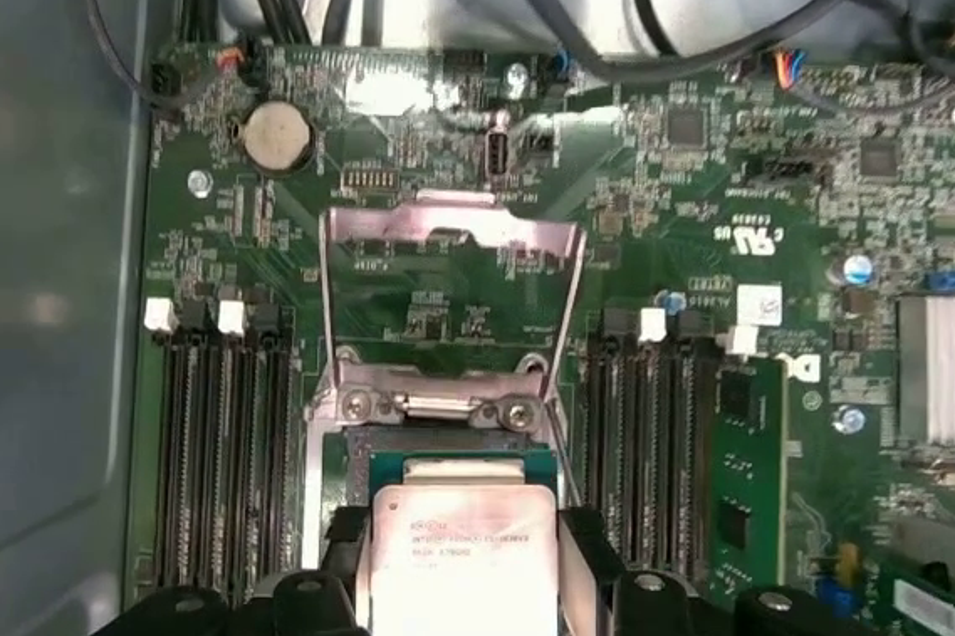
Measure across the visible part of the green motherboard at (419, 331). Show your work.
True span ~ 21.5 cm
Edge pixels: (153, 323), (899, 346)
Span in the image = sqrt((899 - 153)**2 + (346 - 323)**2) = 746 px
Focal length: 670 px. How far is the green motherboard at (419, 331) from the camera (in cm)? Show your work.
Distance from the camera = focal length * true span / span in the image = 670 * 21.5 / 746 = 19.3 cm
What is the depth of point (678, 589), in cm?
10.6
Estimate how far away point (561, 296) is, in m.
0.20
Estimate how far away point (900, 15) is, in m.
0.20
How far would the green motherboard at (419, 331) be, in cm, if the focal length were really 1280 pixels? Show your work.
Distance from the camera = focal length * true span / span in the image = 1280 * 21.5 / 746 = 36.9 cm
